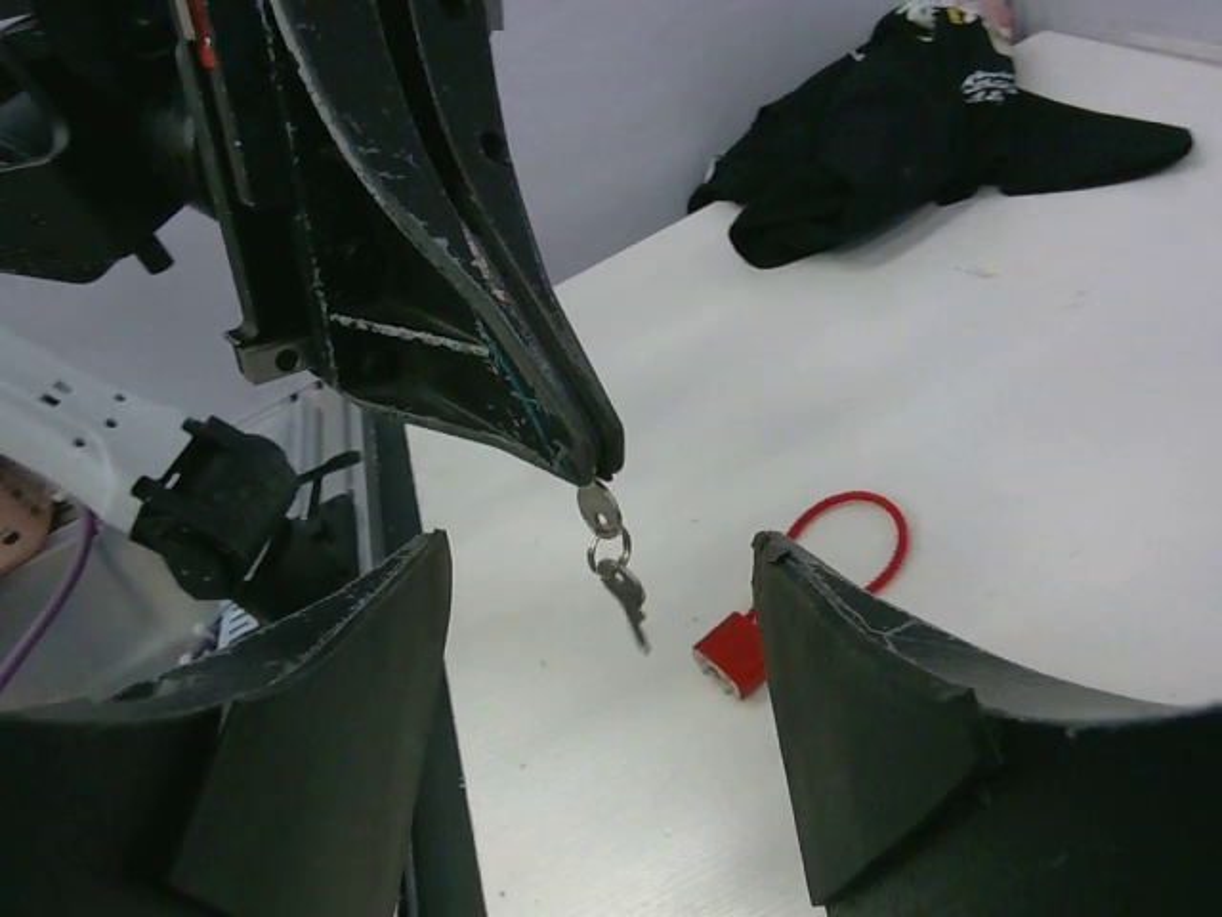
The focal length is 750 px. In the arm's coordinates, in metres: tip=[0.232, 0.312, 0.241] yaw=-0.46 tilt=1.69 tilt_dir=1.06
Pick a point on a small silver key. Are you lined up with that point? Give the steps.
Small silver key: pixel (600, 511)
Spot straight below the gripper: (801, 892)
Gap right in the image ~ -0.004 m
Gap up in the image ~ 0.017 m
Image right, in the arm's axes = (cos(yaw), sin(yaw)) = (cos(-0.46), sin(-0.46)) = (0.896, -0.444)
Image up, in the arm's axes = (-sin(yaw), cos(yaw)) = (0.444, 0.896)
Move = gap right * image right + gap up * image up = -0.004 * (0.896, -0.444) + 0.017 * (0.444, 0.896) = (0.004, 0.017) m
Goal = tip + move = (0.232, 0.312) + (0.004, 0.017) = (0.236, 0.329) m
Length of the move = sqrt(0.004**2 + 0.017**2) = 0.017 m
Lined up (within 0.02 m)? 0.017 < 0.02, so yes
